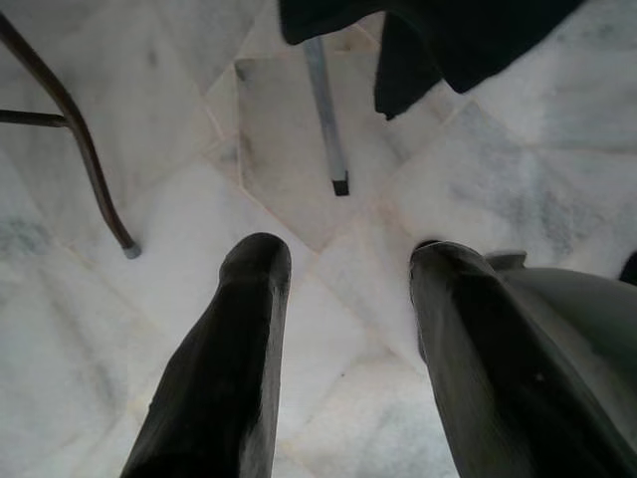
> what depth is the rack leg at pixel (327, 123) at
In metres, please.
Around 0.515 metres
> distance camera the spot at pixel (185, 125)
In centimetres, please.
Around 66.7 centimetres
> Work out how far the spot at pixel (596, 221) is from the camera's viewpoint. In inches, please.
Around 23.0 inches
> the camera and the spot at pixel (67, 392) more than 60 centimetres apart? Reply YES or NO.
YES
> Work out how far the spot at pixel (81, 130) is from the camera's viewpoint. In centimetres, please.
Around 54.9 centimetres
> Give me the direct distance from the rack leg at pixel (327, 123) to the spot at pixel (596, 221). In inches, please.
Around 16.3 inches
